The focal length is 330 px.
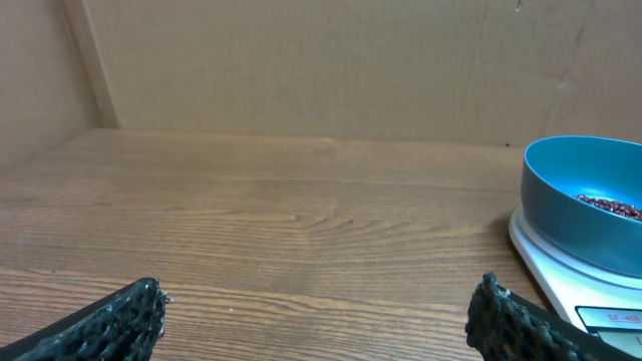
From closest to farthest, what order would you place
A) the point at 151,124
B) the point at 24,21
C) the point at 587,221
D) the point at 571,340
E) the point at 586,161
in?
the point at 571,340 → the point at 587,221 → the point at 586,161 → the point at 24,21 → the point at 151,124

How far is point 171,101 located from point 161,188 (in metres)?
0.236

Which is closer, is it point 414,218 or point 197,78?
point 414,218

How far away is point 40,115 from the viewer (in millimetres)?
549

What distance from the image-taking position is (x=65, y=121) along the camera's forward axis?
1.966 feet

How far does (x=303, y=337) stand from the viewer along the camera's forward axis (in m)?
0.263

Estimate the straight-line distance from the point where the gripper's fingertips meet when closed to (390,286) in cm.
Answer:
23.2

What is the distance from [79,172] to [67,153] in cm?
9.4

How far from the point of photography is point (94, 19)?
561 mm

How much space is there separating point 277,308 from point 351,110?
400mm

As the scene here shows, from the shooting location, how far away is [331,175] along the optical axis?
0.491m

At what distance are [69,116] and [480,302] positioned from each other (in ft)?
2.456

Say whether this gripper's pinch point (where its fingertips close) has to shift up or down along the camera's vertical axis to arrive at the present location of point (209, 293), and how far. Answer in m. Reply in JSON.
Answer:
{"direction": "down", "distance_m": 0.071}

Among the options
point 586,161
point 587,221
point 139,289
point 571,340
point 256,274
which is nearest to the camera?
point 571,340

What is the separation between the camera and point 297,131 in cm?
62.7

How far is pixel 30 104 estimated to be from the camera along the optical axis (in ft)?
1.742

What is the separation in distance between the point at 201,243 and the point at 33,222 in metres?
0.224

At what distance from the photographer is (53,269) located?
0.329 meters

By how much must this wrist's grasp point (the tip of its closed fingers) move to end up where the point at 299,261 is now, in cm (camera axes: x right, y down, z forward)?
(-2.3, 4.9, 24.2)

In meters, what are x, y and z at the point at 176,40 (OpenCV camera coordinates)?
(-0.255, -0.245, 0.563)

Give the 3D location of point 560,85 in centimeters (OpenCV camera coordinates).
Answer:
(39.0, -15.7, 52.9)

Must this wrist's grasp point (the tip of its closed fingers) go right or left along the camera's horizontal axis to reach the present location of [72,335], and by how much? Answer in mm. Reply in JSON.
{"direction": "left", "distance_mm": 47}

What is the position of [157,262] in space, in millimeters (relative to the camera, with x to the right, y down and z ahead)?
(-171, 84, 337)

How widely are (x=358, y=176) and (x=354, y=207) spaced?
7.7 centimetres

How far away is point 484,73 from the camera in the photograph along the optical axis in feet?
1.749

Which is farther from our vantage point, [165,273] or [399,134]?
[399,134]

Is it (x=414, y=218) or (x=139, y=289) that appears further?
(x=414, y=218)
